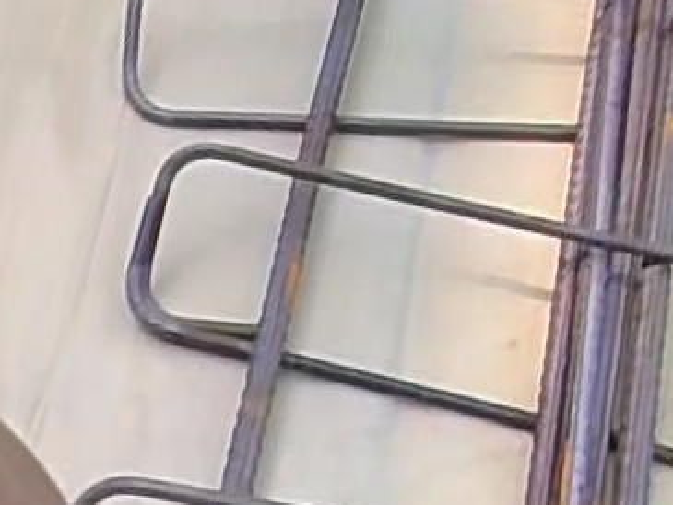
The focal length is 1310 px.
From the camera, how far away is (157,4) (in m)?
0.64

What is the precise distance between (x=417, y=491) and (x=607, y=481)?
0.241 feet

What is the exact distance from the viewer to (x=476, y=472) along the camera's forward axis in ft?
1.65

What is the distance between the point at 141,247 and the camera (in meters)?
0.55

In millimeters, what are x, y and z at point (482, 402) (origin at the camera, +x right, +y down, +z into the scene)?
(58, 60, 521)

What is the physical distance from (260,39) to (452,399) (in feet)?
0.70

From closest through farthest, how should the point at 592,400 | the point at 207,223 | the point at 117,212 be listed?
the point at 592,400, the point at 207,223, the point at 117,212

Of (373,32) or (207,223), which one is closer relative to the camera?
(207,223)

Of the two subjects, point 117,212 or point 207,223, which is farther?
point 117,212

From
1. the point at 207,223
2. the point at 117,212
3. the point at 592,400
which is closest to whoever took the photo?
the point at 592,400

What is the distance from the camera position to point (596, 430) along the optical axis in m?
0.49

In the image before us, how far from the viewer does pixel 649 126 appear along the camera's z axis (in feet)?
1.96

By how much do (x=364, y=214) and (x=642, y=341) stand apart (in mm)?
128

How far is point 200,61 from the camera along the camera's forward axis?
638mm

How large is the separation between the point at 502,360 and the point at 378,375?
0.170 ft

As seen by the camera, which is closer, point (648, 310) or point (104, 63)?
point (648, 310)

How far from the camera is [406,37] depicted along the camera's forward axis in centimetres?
63.3

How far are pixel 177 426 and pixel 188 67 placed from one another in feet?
0.61

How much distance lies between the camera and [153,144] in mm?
629

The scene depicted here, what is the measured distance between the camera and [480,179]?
62.6cm

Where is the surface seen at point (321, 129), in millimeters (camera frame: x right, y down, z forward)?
(-7, -57, 614)

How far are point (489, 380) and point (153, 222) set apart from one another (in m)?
0.16

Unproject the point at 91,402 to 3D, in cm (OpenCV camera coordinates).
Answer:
(-10.2, 6.3, 54.6)
